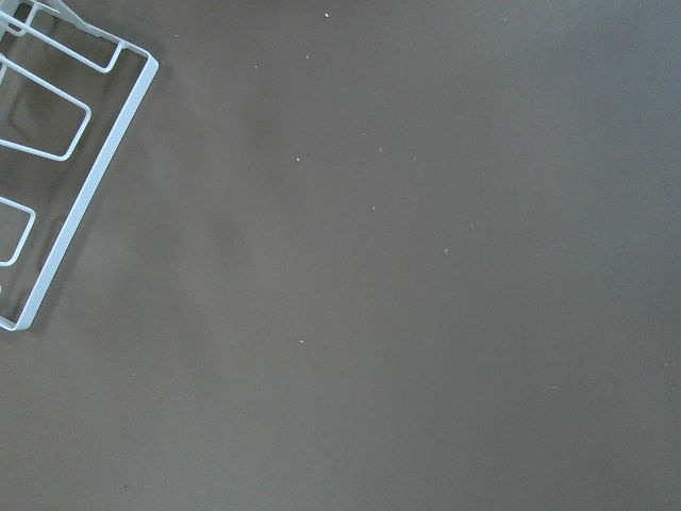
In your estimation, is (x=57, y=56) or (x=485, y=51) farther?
(x=57, y=56)

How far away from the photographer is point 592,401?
0.339m

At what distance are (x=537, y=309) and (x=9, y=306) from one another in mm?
390

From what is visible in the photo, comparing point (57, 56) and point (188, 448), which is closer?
point (188, 448)

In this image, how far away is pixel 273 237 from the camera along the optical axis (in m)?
0.362

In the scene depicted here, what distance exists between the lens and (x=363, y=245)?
1.173 ft

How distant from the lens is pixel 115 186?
37.4cm

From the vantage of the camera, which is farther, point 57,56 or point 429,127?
point 57,56

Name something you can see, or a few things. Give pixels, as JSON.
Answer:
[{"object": "wire rack", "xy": [53, 160]}]

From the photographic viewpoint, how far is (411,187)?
35.8cm

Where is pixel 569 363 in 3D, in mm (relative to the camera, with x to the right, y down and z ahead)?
(158, 73, 342)

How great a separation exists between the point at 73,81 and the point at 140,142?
74 mm

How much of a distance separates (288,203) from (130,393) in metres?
0.181

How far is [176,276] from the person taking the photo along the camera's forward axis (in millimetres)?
366

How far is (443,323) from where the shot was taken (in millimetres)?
350

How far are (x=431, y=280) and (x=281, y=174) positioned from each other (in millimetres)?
134

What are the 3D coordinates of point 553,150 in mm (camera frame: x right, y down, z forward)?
(151, -77, 352)

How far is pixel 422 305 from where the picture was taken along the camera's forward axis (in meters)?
0.352
